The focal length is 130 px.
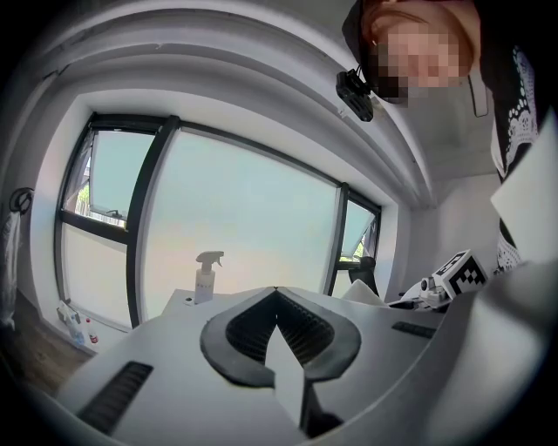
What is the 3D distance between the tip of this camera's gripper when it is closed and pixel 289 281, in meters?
1.112

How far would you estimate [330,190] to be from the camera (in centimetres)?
129.9

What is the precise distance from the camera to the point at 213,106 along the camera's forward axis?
0.585m

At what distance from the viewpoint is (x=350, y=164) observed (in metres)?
0.947

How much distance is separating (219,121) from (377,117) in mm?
1115

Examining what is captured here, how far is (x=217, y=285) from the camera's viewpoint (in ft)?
2.854

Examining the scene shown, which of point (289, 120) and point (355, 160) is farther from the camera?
point (355, 160)

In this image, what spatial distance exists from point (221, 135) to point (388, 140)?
4.226ft

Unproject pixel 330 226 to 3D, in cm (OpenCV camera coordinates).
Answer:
(55.1, 3.2, 130.0)

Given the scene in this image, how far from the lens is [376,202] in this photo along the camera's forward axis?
61.65 inches

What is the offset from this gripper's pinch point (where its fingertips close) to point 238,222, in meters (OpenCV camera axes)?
(-0.292, -0.056, 0.826)

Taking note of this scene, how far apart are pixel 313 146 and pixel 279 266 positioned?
3.178 feet

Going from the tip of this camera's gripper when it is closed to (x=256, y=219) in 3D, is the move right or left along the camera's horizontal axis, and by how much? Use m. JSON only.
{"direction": "left", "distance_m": 0.165}

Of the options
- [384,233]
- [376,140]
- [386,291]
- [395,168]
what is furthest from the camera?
[384,233]

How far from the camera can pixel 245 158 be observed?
953mm

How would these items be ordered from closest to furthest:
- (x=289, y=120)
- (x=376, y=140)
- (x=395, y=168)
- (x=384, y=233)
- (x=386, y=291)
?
(x=289, y=120) → (x=376, y=140) → (x=395, y=168) → (x=386, y=291) → (x=384, y=233)

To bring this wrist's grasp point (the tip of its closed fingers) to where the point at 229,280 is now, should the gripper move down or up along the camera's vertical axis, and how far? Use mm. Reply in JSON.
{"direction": "down", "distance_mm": 382}

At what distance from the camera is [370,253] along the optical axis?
5.308ft

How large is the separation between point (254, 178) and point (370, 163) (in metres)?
1.137

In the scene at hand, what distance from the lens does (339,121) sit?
2.591ft

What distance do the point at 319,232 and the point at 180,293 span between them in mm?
1160

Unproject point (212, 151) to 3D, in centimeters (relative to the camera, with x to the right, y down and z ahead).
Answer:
(-48.5, -53.7, 85.2)

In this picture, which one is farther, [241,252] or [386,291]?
[386,291]

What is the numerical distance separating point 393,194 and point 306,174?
3.998 feet

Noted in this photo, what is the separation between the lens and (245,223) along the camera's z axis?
0.957m

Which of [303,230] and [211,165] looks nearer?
[211,165]

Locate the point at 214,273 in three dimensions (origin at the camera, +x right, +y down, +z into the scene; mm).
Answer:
(-203, 161, 383)
